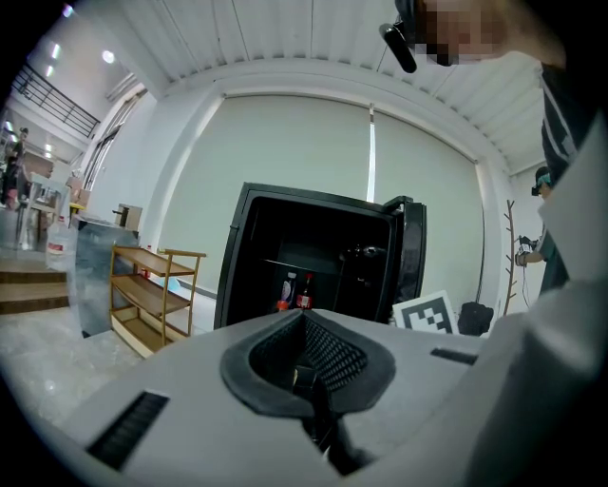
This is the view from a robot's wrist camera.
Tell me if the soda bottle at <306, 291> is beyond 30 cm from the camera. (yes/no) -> Yes.
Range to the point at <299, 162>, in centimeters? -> About 108.5 cm.
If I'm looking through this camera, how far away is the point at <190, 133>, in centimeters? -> Close to 104.3 cm.
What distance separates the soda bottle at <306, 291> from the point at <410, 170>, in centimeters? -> Estimated: 142.2 cm.
